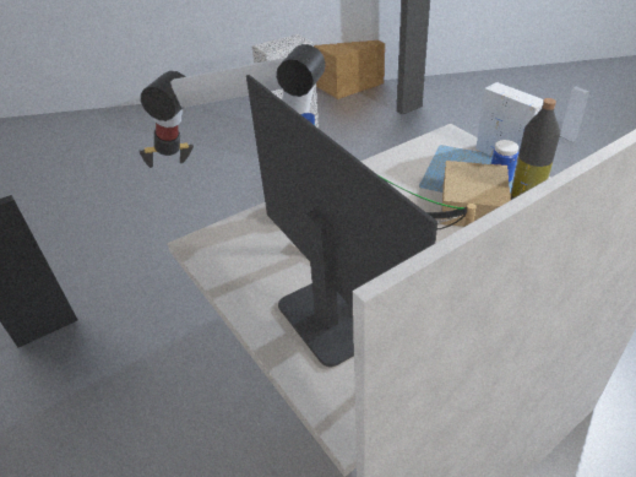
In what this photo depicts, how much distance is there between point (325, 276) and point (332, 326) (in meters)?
0.153

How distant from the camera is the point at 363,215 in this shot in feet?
2.725

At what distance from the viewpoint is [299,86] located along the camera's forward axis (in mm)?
1130

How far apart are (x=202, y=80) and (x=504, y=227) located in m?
0.805

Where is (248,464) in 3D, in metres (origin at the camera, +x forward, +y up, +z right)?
(1.703, -0.709, -0.215)

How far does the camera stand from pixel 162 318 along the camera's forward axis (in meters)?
2.196

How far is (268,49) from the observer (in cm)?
267.0

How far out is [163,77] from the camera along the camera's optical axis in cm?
122.3

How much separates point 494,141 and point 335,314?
82.1 cm

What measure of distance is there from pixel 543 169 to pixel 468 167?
210 mm

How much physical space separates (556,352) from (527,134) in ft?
1.724

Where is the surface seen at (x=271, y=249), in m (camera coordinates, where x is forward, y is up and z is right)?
(1.325, -0.027, -0.111)

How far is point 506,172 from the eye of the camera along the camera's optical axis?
4.561 feet

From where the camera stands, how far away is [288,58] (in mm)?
1107

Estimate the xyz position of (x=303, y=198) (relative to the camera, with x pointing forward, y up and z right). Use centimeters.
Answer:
(102.2, 7.8, -2.6)

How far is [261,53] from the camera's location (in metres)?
2.663

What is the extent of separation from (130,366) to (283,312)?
110.9 centimetres

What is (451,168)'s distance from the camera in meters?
1.417
